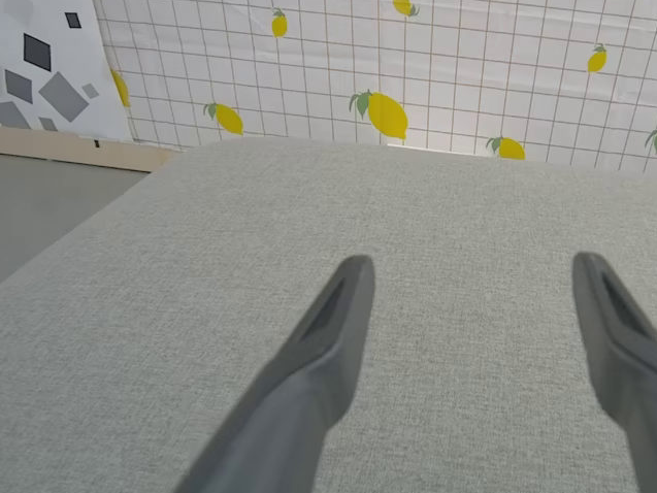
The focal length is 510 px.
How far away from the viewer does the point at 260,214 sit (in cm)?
42.4

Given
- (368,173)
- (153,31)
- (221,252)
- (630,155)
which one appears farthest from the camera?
(153,31)

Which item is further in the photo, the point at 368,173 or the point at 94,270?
the point at 368,173

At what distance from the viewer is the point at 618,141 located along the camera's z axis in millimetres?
896

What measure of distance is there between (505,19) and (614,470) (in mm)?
844

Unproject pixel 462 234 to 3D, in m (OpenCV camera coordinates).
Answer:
(0.098, -0.009, 0.368)

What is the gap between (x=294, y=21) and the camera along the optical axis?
0.99 m

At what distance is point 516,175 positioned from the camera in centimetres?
44.2

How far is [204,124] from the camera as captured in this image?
1.18 meters

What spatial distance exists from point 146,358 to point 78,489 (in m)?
0.07

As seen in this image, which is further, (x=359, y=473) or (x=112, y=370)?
(x=112, y=370)

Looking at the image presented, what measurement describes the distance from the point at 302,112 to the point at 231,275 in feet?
2.59

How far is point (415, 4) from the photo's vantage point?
35.21 inches

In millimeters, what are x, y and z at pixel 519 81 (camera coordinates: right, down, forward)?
(355, -315, 903)

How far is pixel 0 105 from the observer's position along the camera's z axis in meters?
1.33

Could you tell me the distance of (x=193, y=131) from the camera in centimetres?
119.7

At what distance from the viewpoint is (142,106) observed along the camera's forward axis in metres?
1.21

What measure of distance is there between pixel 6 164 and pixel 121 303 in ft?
4.15

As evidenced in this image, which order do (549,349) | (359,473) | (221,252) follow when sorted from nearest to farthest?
(359,473) < (549,349) < (221,252)

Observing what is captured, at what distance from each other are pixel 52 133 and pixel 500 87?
1.04 metres

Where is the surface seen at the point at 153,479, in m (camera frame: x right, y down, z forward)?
(-0.076, 0.104, 0.249)

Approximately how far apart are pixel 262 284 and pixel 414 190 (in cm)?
16.2
